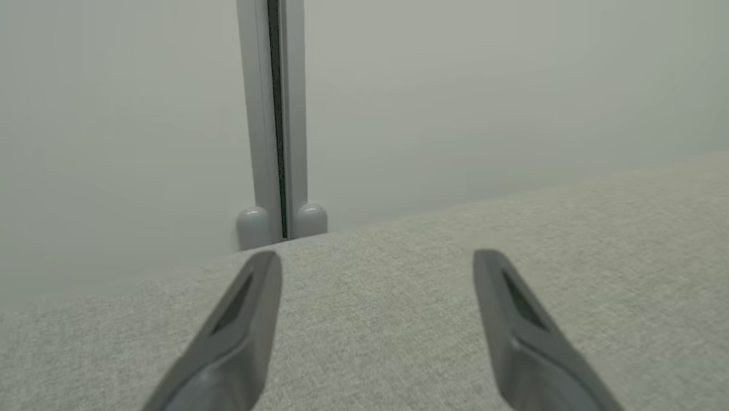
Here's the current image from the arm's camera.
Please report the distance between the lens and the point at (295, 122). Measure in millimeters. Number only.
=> 555
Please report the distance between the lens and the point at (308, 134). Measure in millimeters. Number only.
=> 567
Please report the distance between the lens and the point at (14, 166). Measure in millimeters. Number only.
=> 468
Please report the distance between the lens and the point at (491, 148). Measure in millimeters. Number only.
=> 682
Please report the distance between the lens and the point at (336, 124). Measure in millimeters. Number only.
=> 575
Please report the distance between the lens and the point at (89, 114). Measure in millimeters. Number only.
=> 476
